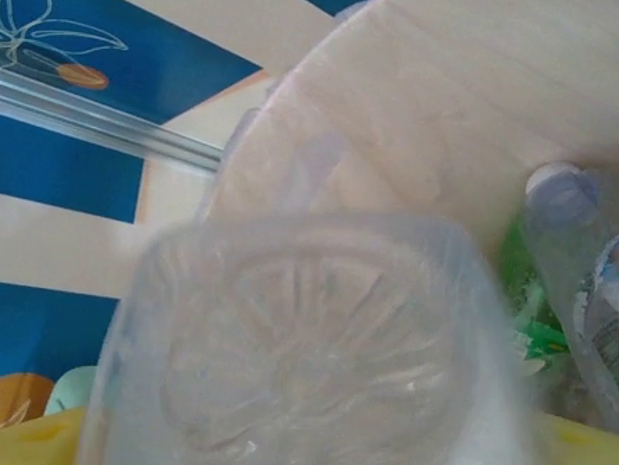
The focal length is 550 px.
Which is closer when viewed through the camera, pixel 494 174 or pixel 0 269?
pixel 494 174

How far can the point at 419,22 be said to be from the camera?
20.7 cm

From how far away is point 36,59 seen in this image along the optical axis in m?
0.616

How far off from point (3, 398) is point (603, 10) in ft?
2.343

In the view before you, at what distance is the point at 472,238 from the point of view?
34.1 cm

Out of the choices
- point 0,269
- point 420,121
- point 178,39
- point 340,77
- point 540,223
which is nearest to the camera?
point 340,77

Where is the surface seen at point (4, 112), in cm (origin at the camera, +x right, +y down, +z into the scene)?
(-38.1, -15.0, 67.3)

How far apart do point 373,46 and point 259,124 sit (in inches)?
2.43

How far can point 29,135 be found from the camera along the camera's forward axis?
2.274 feet

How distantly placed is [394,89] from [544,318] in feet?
0.529

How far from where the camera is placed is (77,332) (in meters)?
0.709

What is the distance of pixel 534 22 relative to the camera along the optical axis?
0.623 feet

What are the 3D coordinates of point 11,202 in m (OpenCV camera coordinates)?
(-0.371, -0.037, 0.672)

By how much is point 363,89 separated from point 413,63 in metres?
0.025

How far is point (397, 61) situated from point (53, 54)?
510mm

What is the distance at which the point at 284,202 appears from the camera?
278 millimetres

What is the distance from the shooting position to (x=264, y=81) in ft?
2.024

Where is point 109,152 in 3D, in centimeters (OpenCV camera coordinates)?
(-28.0, -11.2, 76.0)

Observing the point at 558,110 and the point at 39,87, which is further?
the point at 39,87

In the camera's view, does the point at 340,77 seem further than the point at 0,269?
No

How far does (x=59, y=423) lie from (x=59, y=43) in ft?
1.943

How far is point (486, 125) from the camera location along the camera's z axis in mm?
264

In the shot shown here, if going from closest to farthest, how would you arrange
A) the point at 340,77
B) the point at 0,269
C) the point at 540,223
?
the point at 340,77 < the point at 540,223 < the point at 0,269
